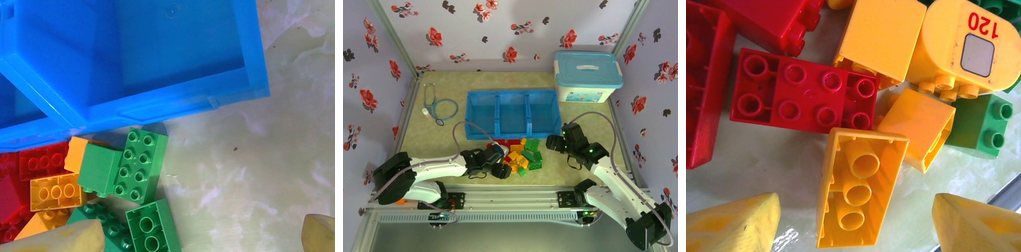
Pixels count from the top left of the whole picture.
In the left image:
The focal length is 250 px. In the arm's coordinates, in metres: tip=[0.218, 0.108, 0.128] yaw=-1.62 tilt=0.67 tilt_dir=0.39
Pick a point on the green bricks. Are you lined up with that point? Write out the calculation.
Green bricks: at (141, 165)
Where the gripper would land if it went straight down: (248, 197)
Offset right in the image ≈ -0.089 m
Offset up in the image ≈ 0.029 m
Image right, in the arm's axes = (cos(yaw), sin(yaw)) = (cos(-1.62), sin(-1.62)) = (-0.049, -0.999)
Image up, in the arm's axes = (-sin(yaw), cos(yaw)) = (0.999, -0.049)
Move = offset right * image right + offset up * image up = -0.089 * (-0.049, -0.999) + 0.029 * (0.999, -0.049) = (0.033, 0.087) m
Goal = tip + move = (0.218, 0.108) + (0.033, 0.087) = (0.251, 0.195) m
Distance to move = sqrt(0.033^2 + 0.087^2) = 0.093 m
Lined up (within 0.02 m)? 0.093 >= 0.02, so no
